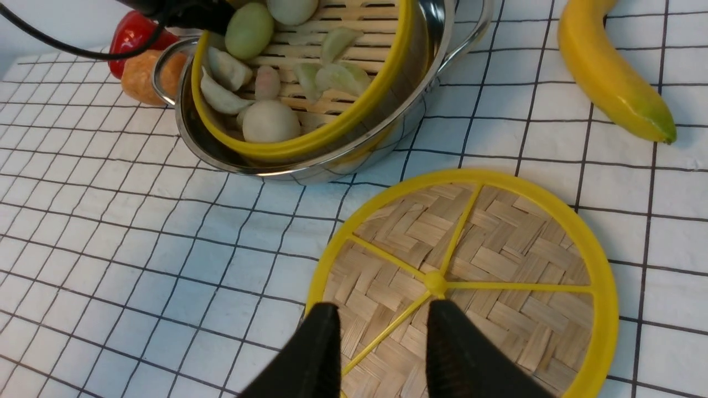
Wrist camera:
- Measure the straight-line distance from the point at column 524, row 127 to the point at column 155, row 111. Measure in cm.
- 43.8 cm.
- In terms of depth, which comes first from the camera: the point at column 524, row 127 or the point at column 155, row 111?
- The point at column 524, row 127.
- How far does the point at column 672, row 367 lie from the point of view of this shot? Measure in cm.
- 30.3 cm.
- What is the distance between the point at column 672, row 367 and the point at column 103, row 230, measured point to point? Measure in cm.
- 53.4 cm.
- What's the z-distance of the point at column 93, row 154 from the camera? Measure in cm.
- 62.1 cm.
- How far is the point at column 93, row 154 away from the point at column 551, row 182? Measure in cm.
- 53.4 cm.
